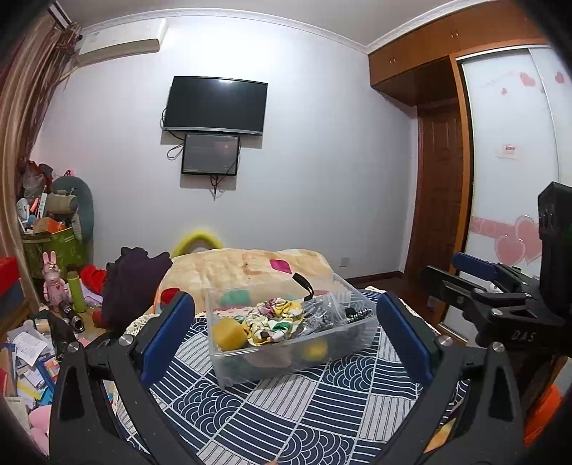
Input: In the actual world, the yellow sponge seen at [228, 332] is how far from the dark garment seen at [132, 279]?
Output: 0.59 m
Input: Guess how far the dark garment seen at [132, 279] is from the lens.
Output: 0.61 m
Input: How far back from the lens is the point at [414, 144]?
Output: 2.04 m
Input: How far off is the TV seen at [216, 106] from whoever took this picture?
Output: 1.31 m
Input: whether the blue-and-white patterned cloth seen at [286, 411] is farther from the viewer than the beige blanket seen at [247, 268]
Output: no
